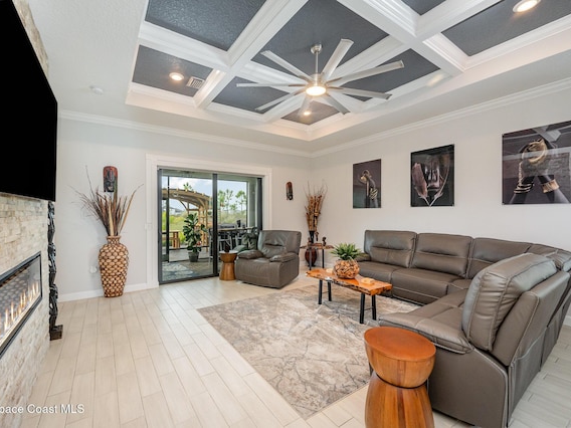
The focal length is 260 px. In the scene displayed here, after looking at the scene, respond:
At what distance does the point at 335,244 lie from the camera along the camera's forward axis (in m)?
6.12

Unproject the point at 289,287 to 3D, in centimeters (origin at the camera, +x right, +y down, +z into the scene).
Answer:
(4, 130, 464)

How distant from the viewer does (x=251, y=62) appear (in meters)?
3.23

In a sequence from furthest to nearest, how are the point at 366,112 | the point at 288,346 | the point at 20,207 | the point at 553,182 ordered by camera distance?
1. the point at 366,112
2. the point at 553,182
3. the point at 288,346
4. the point at 20,207

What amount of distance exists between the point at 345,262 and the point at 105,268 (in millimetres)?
3531

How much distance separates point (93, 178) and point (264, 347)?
3664 mm

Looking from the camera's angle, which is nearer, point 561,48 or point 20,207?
point 20,207

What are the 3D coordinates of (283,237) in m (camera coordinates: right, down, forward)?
(-0.05, 0.47, 5.26)

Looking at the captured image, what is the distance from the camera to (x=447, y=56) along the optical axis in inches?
121

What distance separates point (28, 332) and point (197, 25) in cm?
300

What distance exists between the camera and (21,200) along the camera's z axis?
1777 mm

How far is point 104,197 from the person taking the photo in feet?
13.3

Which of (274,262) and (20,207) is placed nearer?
(20,207)

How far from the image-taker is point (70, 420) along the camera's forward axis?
5.32 ft

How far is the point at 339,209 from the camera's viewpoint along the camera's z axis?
20.0 ft

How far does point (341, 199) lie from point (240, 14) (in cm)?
426

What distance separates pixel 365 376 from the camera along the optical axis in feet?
7.14

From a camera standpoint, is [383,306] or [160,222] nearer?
[383,306]

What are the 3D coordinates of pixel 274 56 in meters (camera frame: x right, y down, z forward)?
(-0.10, -1.36, 2.30)

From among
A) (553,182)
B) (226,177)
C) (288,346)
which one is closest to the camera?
(288,346)

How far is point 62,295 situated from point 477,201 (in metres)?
6.26

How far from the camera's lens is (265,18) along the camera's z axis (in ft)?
7.84

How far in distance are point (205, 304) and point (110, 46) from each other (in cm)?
318
